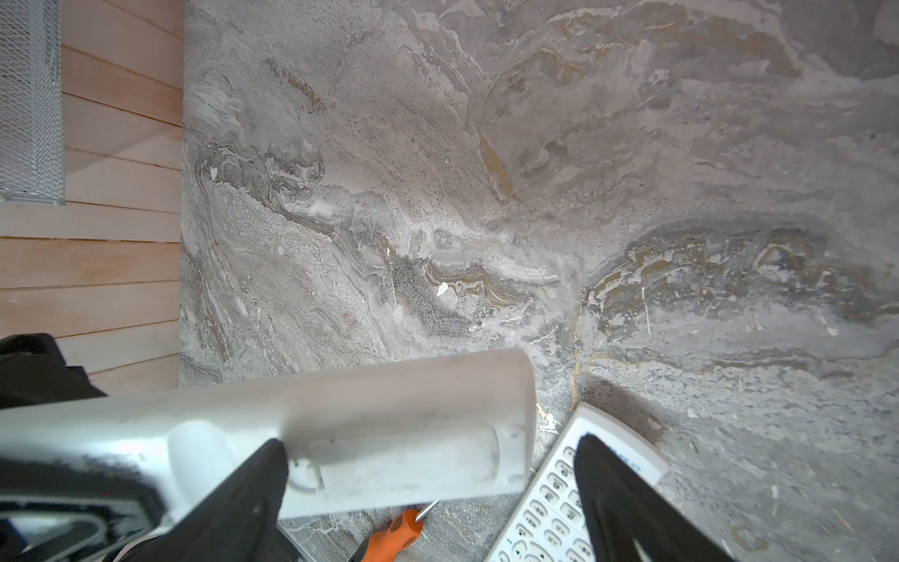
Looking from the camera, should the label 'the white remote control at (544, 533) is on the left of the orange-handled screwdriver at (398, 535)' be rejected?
yes
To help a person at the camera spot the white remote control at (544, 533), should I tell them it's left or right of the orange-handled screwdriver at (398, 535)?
right
